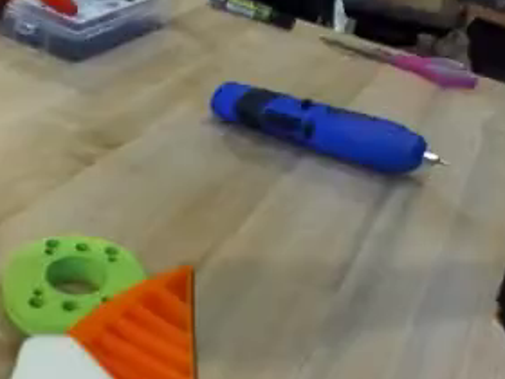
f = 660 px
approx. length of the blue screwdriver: 234 millimeters
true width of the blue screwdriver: 41 millimeters
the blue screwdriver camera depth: 590 millimeters
